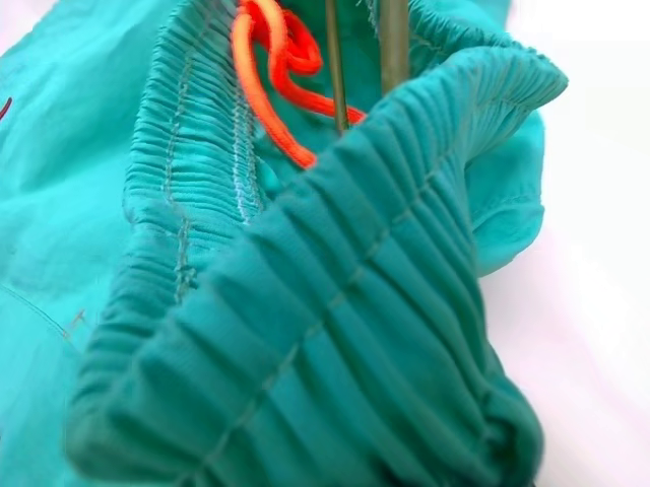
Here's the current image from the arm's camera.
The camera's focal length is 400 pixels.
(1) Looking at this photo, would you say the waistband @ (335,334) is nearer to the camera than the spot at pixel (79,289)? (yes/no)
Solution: yes
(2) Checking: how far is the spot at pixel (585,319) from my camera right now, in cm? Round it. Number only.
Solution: 18
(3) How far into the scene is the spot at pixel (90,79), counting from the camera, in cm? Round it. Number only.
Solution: 13
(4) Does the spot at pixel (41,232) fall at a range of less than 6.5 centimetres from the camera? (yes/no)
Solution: no
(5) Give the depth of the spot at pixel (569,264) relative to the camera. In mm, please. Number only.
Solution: 184
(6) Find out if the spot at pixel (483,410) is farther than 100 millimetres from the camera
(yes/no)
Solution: no
